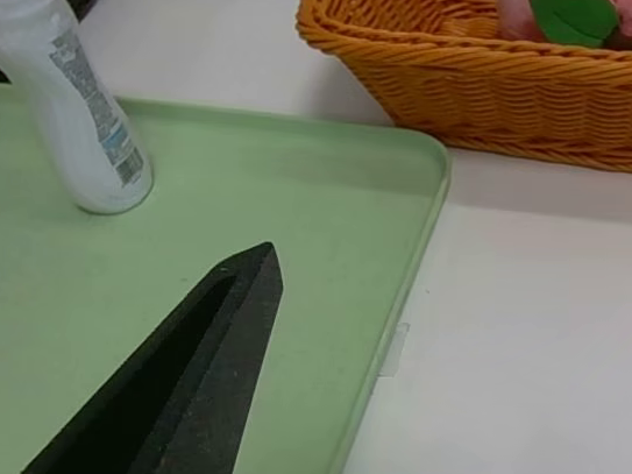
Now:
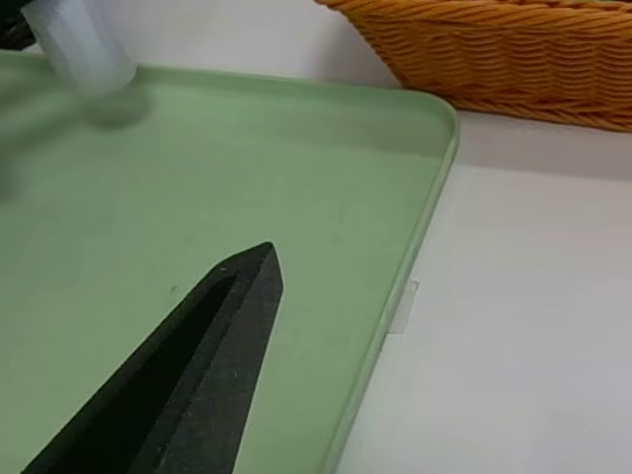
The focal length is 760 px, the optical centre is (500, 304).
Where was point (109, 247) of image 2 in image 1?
[103, 285]
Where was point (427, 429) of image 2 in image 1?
[418, 473]
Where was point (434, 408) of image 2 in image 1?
[425, 452]
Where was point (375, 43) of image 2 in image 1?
[368, 83]
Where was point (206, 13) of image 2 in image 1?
[200, 45]
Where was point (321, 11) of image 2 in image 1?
[315, 53]
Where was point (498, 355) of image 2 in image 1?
[488, 398]
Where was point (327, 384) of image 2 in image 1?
[319, 428]
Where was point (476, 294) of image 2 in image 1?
[467, 335]
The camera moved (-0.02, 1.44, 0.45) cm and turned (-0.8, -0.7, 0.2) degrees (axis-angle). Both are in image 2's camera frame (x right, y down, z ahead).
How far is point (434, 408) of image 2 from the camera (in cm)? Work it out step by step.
Match in image 1: (425, 452)
Lens distortion: small
With the camera's turn undone = (425, 452) rotated by (0.8, 0.7, -0.2) degrees = (435, 441)
Disparity in y = 441 - 408 = 33 px
Pixels from centre = 441 - 304 = 137 px
Depth = (focal length × move down - pixels from centre × move ahead) / disparity = (760 × 1.44 - 137 × 0.45) / 33 = (1094.4 - 61.65) / 33 = 1032.75 / 33 = 31.3 cm
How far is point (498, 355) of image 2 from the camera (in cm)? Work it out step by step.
Match in image 1: (488, 398)
Lens distortion: small
With the camera's turn undone = (488, 398) rotated by (0.8, 0.7, -0.2) degrees = (498, 387)
Disparity in y = 387 - 355 = 32 px
Pixels from centre = 387 - 304 = 83 px
Depth = (focal length × move down - pixels from centre × move ahead) / disparity = (760 × 1.44 - 83 × 0.45) / 32 = (1094.4 - 37.35) / 32 = 1057.05 / 32 = 33.0 cm
